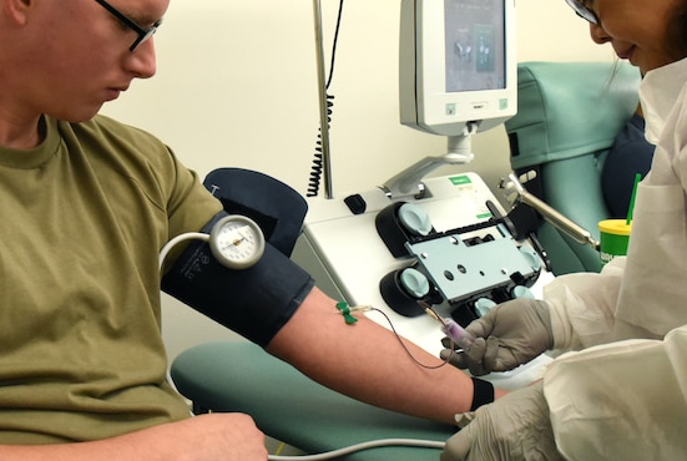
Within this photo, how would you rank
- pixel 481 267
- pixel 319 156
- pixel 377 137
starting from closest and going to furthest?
pixel 481 267
pixel 319 156
pixel 377 137

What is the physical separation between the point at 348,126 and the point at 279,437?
1.23m

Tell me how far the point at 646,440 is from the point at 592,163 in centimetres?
143

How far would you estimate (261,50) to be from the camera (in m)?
1.93

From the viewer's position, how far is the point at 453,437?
1040 millimetres

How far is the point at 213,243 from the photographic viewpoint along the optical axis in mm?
1051

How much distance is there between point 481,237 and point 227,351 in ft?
2.01

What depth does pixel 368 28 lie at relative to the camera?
2162 mm

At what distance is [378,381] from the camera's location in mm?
1129

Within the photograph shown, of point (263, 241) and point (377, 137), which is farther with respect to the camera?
point (377, 137)

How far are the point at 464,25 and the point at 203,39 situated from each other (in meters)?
0.67

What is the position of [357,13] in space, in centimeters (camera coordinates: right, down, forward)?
(4, -64, 213)

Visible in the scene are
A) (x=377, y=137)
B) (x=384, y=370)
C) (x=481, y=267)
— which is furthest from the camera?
(x=377, y=137)

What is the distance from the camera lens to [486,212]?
1696mm

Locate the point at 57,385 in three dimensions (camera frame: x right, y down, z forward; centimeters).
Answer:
(-34, 18, 89)

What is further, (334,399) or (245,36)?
(245,36)

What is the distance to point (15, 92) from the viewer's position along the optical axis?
920 millimetres

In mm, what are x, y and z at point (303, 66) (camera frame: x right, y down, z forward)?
(-111, -459, 2030)

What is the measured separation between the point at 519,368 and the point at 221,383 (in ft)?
1.74

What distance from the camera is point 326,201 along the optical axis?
4.94ft

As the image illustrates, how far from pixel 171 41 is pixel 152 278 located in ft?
3.00

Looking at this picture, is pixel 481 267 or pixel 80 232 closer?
pixel 80 232

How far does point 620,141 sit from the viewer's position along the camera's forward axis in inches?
89.9
